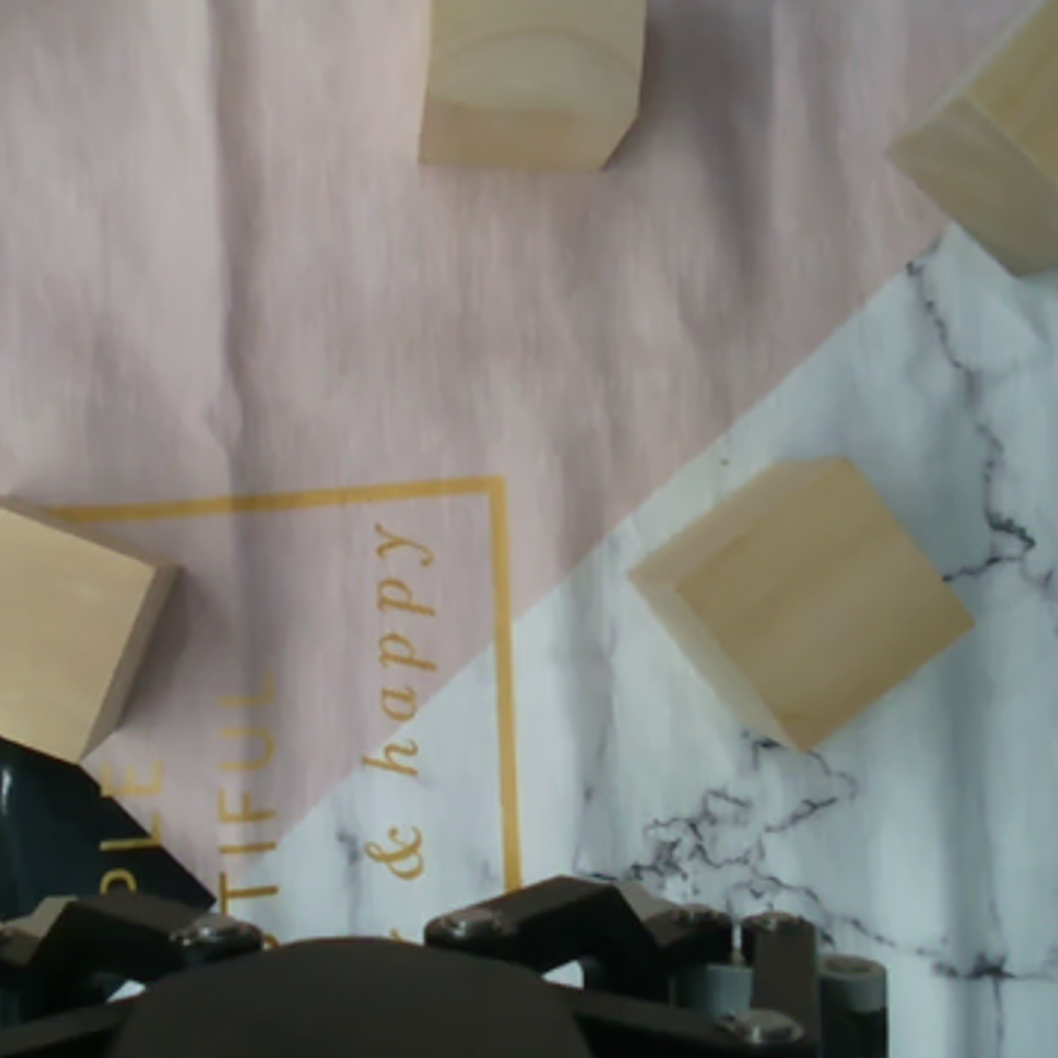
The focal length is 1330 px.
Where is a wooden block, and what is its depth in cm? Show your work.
Location: (804, 603)
Edge pixels: (728, 501), (875, 698)
Size in pixels = √((875 - 728)² + (698 - 501)²) = 246 px
Actual size ≈ 7.0 cm
Depth = focal length × actual size / size in pixels = 1330 × 7.0 / 246 = 37.8 cm
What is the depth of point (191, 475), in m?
0.424
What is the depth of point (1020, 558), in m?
0.428
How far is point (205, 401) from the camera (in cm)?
42.4
